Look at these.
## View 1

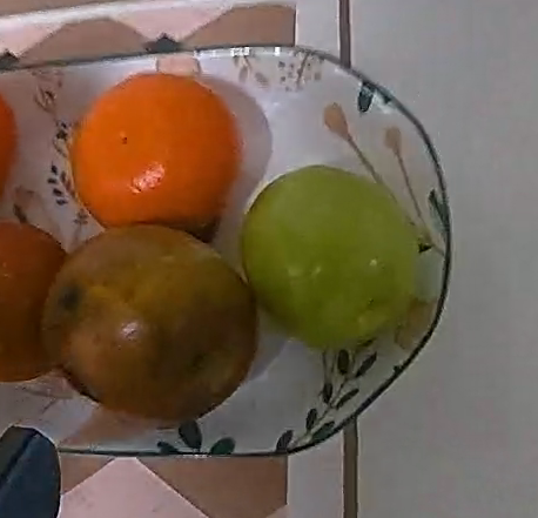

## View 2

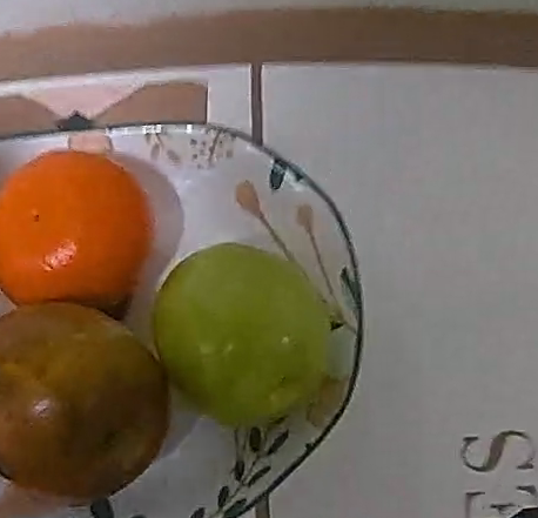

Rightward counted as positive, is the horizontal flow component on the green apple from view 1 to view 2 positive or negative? Negative.
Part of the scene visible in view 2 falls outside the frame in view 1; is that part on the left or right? Right.
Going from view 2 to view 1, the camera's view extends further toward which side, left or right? Left.
